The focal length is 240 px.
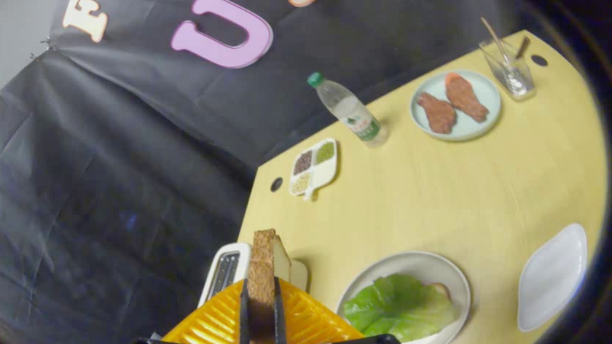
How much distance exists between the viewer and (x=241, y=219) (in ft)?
3.258

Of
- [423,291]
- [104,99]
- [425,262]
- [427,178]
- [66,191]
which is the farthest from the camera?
[104,99]

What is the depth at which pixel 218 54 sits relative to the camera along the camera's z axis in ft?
2.152

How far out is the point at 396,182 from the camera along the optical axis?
44.1cm

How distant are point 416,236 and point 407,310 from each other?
141 millimetres

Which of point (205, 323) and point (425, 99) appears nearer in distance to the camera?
point (205, 323)

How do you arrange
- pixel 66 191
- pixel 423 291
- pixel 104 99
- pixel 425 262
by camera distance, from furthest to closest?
1. pixel 104 99
2. pixel 66 191
3. pixel 425 262
4. pixel 423 291

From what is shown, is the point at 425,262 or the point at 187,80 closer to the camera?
the point at 425,262

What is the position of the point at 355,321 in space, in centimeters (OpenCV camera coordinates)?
(8.1, 23.2, 26.5)

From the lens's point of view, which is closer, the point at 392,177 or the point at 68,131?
the point at 392,177

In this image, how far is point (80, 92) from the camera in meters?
0.592

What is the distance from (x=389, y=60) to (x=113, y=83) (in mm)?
1038

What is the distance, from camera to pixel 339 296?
36.3cm

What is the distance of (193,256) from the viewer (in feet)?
2.629

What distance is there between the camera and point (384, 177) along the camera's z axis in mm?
471

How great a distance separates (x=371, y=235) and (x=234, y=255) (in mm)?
247

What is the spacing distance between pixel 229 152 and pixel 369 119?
667 millimetres

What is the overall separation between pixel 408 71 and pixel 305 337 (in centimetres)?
77.5

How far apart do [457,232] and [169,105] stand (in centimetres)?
99.7

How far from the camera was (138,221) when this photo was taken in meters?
0.687

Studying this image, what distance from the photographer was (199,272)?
79.8cm

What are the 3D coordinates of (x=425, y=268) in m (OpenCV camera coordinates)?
(0.178, 0.150, 0.285)

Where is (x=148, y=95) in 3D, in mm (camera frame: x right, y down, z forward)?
(-608, -370, 761)
